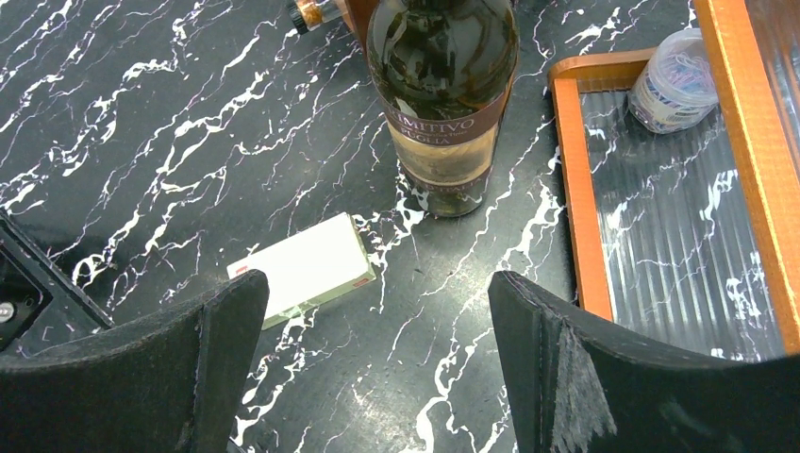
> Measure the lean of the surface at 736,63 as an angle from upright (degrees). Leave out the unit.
81
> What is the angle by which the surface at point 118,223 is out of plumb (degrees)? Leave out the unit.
90
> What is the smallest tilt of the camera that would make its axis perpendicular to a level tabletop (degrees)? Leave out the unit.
18
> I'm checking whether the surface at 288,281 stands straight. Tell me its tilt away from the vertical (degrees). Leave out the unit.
89
